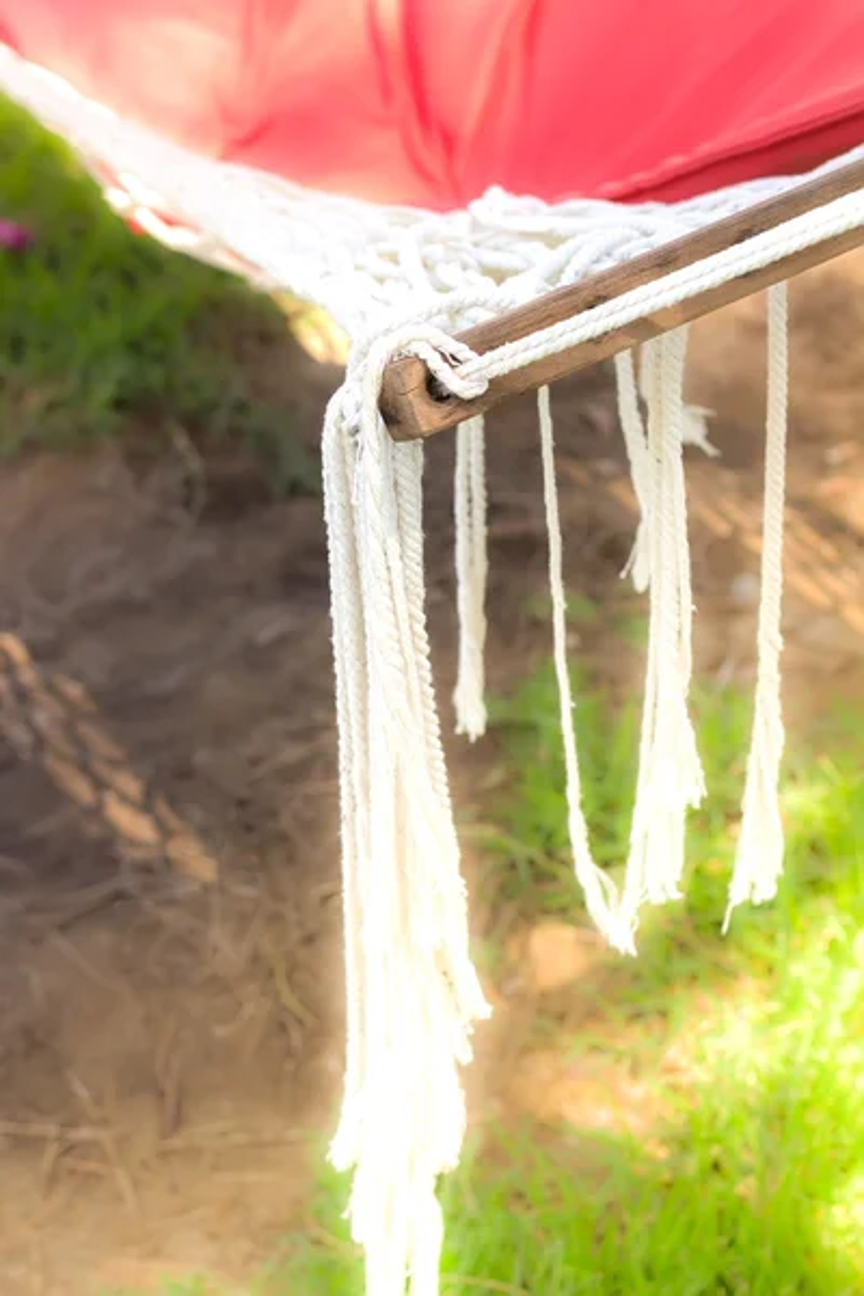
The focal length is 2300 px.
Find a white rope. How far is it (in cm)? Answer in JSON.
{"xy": [767, 679], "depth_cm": 111.5}
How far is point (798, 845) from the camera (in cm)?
148.5
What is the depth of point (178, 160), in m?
1.27
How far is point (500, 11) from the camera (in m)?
1.15
